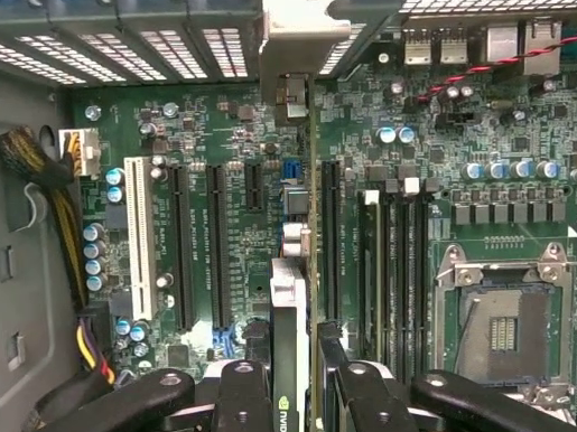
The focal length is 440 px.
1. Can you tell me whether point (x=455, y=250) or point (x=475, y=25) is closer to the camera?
Point (x=475, y=25).
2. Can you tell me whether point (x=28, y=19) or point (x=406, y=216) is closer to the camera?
Point (x=28, y=19).
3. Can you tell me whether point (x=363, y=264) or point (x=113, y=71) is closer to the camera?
Point (x=113, y=71).
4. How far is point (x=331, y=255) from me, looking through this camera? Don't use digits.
Twenty-four centimetres.
